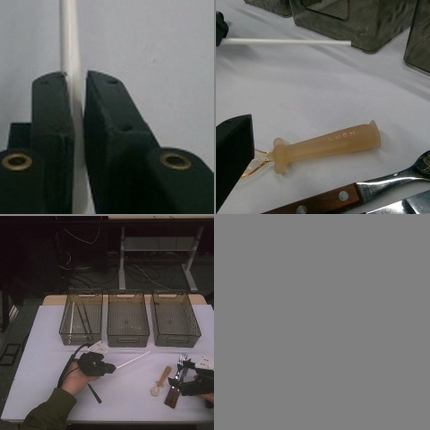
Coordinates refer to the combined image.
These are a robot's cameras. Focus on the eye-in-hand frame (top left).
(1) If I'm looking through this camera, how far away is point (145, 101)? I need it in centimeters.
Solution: approx. 16.5 cm
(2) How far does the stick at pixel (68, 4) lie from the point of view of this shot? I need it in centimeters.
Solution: approx. 15.4 cm
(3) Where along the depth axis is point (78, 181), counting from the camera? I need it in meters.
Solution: approx. 0.107 m
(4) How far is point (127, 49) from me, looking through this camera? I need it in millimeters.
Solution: approx. 172 mm
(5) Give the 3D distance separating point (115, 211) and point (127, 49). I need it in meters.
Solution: approx. 0.105 m
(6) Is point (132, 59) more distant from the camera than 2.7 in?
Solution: yes
